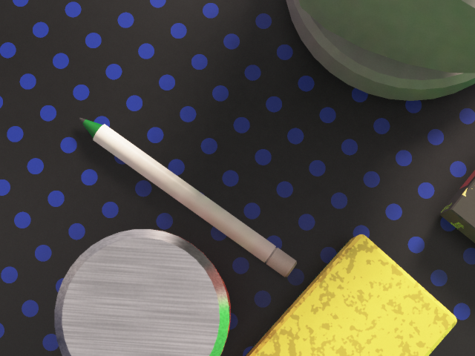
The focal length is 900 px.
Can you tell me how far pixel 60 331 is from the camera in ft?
1.24

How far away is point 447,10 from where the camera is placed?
378mm

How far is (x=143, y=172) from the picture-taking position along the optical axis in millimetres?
486

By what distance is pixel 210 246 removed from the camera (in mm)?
490

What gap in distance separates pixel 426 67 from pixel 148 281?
0.18 m

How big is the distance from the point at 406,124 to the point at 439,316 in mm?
111

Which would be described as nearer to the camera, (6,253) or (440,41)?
(440,41)

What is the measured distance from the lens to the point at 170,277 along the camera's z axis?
37.8 centimetres

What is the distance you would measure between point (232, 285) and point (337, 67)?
0.426ft

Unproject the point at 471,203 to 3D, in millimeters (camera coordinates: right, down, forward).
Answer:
(121, 13, 467)

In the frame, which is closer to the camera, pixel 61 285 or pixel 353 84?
pixel 61 285

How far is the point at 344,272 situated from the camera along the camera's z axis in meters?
0.45

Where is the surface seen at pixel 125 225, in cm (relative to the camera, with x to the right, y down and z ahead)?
(-6.1, 2.6, 49.1)

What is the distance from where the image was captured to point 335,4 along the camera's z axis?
417 mm

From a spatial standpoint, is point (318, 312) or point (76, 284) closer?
point (76, 284)

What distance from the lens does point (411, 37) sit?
42.4 centimetres

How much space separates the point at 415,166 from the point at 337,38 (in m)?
0.09
